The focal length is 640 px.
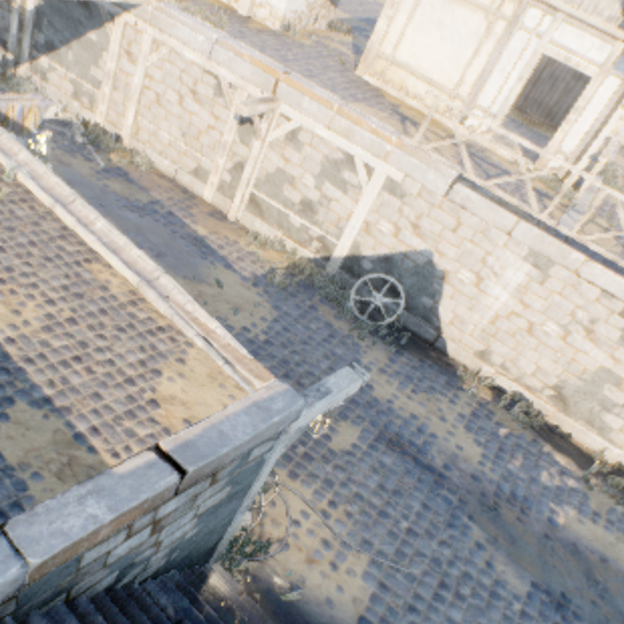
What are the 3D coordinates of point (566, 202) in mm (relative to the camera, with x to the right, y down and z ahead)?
(5528, -2310, 15464)

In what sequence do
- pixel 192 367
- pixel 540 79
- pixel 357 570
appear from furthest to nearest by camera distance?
pixel 540 79 > pixel 357 570 > pixel 192 367

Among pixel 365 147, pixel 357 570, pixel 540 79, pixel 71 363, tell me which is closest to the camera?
pixel 71 363

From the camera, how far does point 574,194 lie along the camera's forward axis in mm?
15582

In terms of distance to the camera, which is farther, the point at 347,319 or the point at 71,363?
the point at 347,319

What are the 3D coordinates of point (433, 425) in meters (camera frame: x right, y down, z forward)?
(2.26, 2.24, 12.48)

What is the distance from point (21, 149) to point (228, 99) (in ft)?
26.2

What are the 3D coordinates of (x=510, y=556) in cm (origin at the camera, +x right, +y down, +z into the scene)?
(316, 401, 1047)

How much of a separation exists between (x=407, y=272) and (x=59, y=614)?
11224 mm

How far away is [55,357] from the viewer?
5.32m

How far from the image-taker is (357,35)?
70.4 feet

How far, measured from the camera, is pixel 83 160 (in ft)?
50.1

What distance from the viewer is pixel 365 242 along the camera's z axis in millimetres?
14795

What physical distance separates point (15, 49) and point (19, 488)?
52.9ft

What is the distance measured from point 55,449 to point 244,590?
171 inches

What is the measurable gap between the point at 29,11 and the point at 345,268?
1030cm

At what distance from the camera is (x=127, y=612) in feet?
17.7

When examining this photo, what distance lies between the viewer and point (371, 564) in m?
9.14

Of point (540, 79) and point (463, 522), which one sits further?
point (540, 79)

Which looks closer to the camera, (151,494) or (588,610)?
(151,494)

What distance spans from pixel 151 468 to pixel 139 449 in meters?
0.21

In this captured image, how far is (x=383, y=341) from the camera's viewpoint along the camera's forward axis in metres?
14.2

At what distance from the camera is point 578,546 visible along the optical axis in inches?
448
